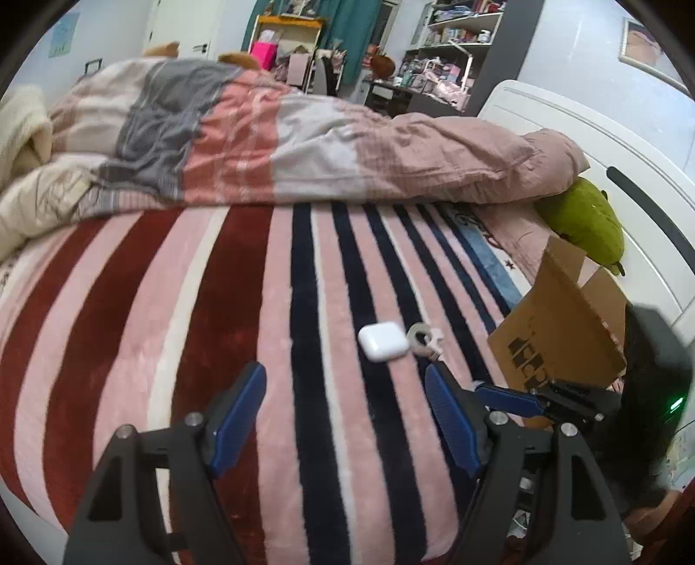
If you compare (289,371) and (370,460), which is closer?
(370,460)

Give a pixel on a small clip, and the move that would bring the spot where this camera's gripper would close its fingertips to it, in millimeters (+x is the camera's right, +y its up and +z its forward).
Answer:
[425,339], offset (93, -19, 171)

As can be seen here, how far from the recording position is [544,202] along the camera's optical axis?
59.9cm

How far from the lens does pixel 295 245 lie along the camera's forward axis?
362mm

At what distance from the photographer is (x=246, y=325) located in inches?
9.88

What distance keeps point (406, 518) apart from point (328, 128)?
56.0 centimetres

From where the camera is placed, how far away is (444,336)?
1.041 feet

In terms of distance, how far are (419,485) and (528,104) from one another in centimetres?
146.2

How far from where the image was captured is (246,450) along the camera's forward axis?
16.9 centimetres

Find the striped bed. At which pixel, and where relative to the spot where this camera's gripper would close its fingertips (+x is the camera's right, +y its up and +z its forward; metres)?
(174, 304), offset (-0.180, 0.024, 0.107)

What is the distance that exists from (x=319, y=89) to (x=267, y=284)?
5.900 ft

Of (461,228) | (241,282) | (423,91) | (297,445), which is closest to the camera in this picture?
(297,445)

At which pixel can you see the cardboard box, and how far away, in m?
(560,330), 0.211 m

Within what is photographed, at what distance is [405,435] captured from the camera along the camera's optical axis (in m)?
0.22

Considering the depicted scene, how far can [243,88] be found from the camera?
41.1 centimetres

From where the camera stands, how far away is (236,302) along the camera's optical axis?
26.6 cm

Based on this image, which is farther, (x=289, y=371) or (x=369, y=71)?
(x=369, y=71)

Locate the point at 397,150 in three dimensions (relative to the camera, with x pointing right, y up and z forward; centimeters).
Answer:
(9.7, 27.1, 44.4)

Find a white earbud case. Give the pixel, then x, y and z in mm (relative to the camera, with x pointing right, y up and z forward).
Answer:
[383,340], at (39, -49, 273)

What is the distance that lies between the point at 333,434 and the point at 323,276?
0.19 m

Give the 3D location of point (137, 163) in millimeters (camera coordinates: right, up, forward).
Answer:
(-354, 223, 307)
